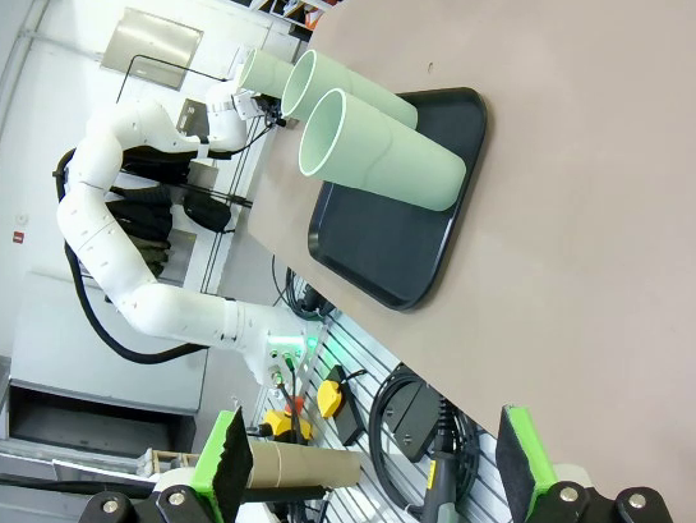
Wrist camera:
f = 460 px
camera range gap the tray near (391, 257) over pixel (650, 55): 26.0 centimeters
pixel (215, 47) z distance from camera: 387.5 centimeters
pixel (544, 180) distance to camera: 38.0 centimeters
